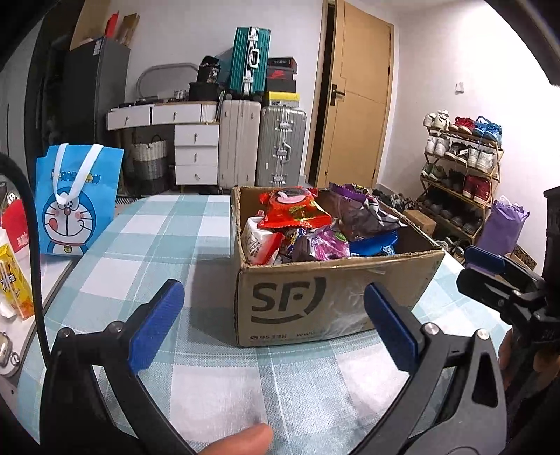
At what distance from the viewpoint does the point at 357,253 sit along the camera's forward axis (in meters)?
0.244

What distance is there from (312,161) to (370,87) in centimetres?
152.5

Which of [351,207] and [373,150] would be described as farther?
[373,150]

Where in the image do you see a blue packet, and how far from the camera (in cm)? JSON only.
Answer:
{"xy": [373, 244], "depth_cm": 25.1}

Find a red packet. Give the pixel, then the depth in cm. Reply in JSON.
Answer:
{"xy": [294, 208], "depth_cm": 24.9}

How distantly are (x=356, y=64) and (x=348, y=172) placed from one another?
1.706 metres

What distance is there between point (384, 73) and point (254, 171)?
8.759 feet

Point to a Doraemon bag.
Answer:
[75, 201]

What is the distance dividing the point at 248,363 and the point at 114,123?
8.095 ft

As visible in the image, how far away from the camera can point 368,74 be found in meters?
2.470

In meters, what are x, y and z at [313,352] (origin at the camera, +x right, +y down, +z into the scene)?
(0.049, 0.163, 0.228)

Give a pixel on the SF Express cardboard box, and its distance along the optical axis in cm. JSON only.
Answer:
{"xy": [326, 301], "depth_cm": 19.6}

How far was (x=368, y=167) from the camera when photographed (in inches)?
123.42

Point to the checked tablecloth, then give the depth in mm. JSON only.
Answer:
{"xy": [147, 244], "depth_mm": 388}

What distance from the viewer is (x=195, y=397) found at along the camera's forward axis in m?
0.157

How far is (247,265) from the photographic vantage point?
16.5cm

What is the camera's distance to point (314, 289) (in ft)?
0.603

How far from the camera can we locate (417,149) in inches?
91.22

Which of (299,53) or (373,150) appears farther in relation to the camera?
(373,150)

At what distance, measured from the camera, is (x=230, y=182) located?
216.0 cm

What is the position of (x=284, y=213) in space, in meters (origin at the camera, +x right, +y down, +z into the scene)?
(0.012, -0.008, 0.248)

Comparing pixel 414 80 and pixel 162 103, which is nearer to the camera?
pixel 162 103
